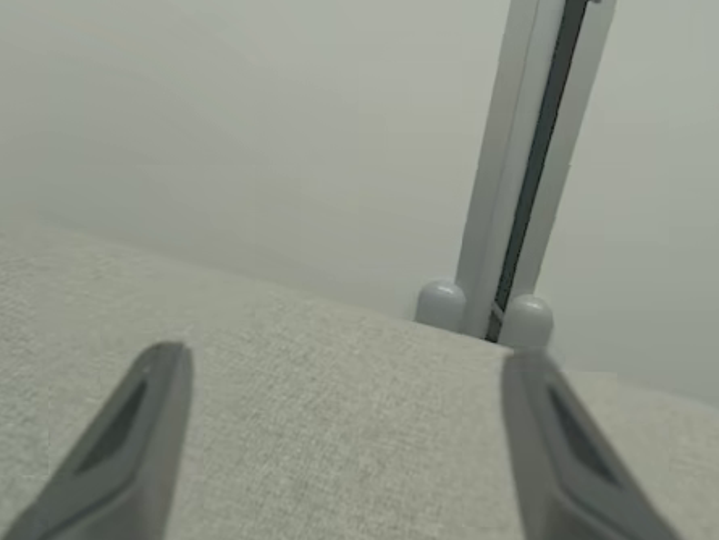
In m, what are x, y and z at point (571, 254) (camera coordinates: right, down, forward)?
(0.163, -0.012, 0.615)

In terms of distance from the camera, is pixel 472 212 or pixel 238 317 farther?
pixel 472 212

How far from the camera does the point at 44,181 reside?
0.748 meters

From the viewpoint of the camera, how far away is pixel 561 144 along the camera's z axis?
583 millimetres

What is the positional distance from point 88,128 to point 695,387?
0.555 meters

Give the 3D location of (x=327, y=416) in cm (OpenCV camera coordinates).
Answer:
(-1.1, 5.0, 27.3)

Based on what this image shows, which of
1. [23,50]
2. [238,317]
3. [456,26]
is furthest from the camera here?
[23,50]

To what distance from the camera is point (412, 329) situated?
1.172 feet

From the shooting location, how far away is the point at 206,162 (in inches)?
26.70

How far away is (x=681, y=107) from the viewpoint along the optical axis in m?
0.546

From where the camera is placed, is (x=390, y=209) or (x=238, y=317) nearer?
(x=238, y=317)

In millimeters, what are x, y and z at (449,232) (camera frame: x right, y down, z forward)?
(71, -30, 627)

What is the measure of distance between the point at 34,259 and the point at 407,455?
0.207m

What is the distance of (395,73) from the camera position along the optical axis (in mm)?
591

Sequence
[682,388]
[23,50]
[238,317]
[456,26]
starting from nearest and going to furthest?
[238,317] < [456,26] < [682,388] < [23,50]

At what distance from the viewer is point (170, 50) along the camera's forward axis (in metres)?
0.646

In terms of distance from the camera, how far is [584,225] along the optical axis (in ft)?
1.976

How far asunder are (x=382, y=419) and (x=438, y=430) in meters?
0.020

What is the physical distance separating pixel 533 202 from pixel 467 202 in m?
0.050

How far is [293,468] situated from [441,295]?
0.410 metres

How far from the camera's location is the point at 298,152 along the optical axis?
0.645m

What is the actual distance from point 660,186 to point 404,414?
36.8 centimetres
